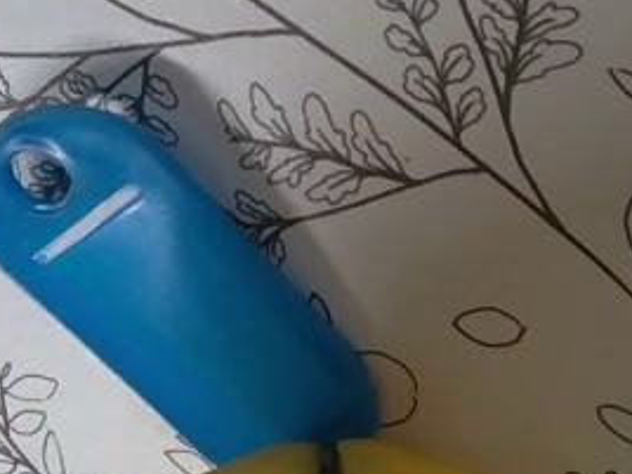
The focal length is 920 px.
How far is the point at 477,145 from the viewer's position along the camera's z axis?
3.17 inches

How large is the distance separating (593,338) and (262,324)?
31mm

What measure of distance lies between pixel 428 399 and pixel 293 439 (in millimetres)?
14

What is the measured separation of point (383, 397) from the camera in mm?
94

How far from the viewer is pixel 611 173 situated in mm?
79

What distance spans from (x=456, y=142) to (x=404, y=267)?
14 mm

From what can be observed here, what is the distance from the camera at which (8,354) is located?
10.3cm

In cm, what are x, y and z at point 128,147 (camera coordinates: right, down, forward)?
(-1.7, -0.8, 8.5)

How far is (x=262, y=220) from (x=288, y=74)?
15 millimetres

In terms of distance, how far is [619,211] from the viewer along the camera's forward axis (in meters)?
0.080

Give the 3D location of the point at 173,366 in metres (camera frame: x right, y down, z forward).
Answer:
(-0.014, 0.012, 0.092)

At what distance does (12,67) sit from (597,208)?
5.6cm

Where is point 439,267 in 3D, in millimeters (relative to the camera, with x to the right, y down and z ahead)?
(12, 3, 87)

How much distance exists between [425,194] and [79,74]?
3.4 centimetres

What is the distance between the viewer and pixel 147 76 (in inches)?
3.34

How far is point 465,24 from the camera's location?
7.6 centimetres

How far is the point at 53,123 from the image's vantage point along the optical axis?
85mm

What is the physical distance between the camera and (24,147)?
3.40 inches
